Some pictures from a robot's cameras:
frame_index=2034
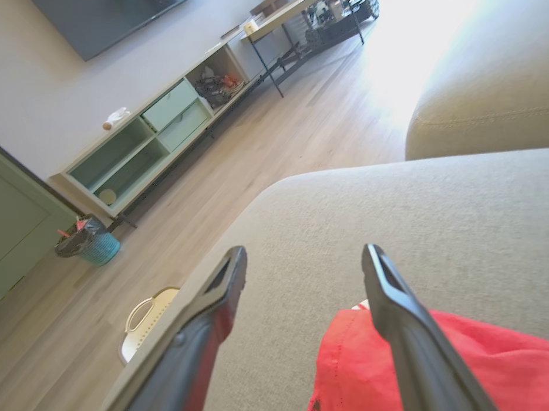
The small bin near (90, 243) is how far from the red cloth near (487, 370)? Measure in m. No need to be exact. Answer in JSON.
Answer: {"value_m": 2.0}
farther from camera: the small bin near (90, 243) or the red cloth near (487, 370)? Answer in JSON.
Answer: {"value": "small bin"}
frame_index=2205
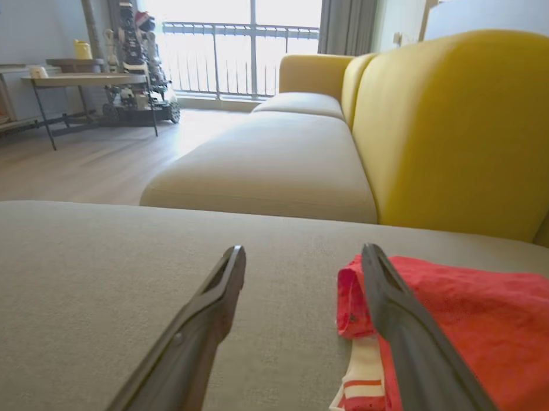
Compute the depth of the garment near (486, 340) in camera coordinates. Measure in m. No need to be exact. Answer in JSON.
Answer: {"value_m": 0.2}
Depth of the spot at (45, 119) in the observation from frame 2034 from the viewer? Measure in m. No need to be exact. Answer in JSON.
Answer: {"value_m": 2.0}
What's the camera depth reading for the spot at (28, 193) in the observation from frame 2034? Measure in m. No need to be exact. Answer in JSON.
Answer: {"value_m": 2.1}
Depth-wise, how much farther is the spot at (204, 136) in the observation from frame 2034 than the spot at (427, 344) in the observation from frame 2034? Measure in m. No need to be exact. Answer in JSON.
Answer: {"value_m": 2.6}
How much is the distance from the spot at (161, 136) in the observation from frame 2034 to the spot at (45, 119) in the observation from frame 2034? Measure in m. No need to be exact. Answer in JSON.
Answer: {"value_m": 0.7}
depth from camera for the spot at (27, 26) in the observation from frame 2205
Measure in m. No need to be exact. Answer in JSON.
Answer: {"value_m": 2.6}
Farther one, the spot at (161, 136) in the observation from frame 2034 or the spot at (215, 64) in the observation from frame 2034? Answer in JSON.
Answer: {"value": "spot at (215, 64) in the observation from frame 2034"}
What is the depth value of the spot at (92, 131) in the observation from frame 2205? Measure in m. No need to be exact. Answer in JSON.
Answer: {"value_m": 2.7}
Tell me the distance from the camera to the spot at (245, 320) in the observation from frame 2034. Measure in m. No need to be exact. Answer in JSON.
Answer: {"value_m": 0.3}
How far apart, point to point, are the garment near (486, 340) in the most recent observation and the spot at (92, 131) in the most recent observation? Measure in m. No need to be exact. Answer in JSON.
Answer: {"value_m": 3.1}
